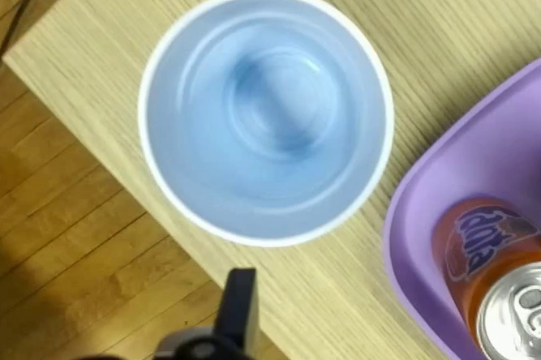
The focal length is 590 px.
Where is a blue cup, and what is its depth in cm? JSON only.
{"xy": [269, 113], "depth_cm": 32.8}
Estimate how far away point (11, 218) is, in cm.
111.1
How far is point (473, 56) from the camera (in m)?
0.319
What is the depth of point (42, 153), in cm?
107.5
